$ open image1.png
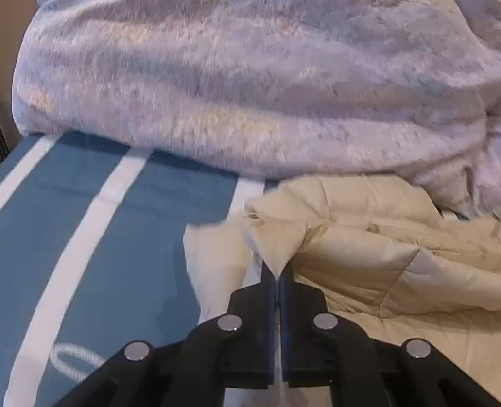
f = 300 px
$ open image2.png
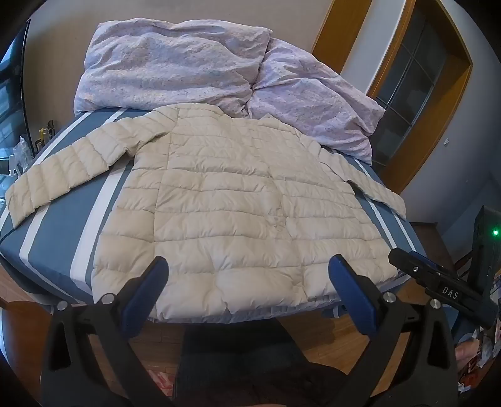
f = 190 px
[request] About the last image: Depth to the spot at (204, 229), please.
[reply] around 25.4 centimeters
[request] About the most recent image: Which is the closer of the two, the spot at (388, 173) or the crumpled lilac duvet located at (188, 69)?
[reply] the crumpled lilac duvet located at (188, 69)
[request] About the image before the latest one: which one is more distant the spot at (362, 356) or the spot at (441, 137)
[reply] the spot at (441, 137)
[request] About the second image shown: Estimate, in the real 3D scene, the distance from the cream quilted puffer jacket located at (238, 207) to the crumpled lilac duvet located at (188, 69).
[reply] around 48.7 centimeters
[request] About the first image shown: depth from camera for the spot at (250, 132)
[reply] around 29.3 centimeters
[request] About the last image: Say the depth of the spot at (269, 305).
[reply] around 20.6 centimeters
